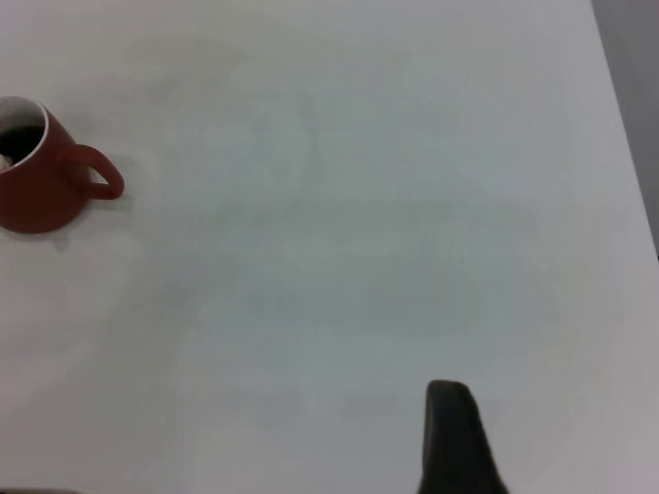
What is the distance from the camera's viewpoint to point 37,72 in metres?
0.63

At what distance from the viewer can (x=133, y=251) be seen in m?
0.53

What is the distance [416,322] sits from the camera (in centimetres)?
49.9

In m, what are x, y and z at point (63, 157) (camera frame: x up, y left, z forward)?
(0.073, 0.201, 0.487)

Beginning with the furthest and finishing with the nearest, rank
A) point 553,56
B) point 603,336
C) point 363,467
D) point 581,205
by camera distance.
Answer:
point 553,56
point 581,205
point 603,336
point 363,467

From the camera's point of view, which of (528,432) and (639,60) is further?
(639,60)

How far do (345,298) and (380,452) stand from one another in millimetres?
122

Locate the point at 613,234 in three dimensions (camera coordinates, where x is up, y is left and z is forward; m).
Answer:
(0.015, -0.245, 0.535)

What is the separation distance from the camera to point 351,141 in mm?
584

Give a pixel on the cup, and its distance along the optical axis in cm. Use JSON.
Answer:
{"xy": [41, 189], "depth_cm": 49.1}

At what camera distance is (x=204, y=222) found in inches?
21.43

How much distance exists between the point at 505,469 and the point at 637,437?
0.10 m

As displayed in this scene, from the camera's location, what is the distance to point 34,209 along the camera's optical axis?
1.651 ft

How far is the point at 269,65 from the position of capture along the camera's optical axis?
24.80 inches

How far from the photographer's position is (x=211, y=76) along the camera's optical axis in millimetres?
624

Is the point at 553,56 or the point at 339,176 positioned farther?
the point at 553,56

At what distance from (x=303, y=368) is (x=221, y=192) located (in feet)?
0.59

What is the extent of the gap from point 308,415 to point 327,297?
9.6cm
